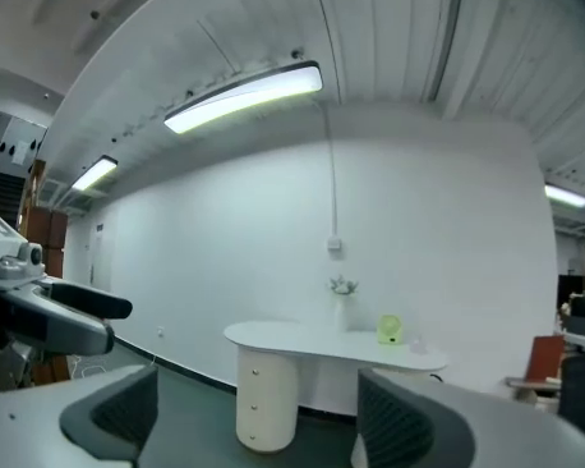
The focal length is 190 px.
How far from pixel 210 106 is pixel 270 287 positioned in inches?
57.40

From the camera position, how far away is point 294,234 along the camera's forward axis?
153.9 centimetres

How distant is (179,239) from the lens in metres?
1.862

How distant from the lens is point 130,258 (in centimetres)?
208.5

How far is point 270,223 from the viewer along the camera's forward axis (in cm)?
161.6

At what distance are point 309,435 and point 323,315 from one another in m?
0.893

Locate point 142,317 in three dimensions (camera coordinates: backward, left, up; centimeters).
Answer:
(-182.8, 189.2, -101.4)

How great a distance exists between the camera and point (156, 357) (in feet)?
5.269

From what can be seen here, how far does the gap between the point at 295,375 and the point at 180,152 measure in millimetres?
2653

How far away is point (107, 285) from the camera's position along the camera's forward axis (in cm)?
219.0

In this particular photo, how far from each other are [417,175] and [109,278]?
13.510 ft

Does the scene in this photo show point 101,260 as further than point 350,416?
Yes

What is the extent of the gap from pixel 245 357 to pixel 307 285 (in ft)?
2.282

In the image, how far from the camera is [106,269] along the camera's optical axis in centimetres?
227.3

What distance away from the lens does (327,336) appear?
1.052 metres

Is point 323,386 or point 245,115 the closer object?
point 323,386

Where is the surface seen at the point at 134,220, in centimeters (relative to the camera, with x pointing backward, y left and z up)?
(-220.5, 219.6, 28.1)

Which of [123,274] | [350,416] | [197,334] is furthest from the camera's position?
[123,274]

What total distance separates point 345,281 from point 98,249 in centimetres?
402.6

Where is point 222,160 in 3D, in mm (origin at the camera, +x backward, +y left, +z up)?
(-1924, 700, 791)

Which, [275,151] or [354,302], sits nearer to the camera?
[354,302]

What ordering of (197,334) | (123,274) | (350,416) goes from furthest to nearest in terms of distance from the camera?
(123,274)
(197,334)
(350,416)

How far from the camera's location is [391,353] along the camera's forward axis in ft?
2.588
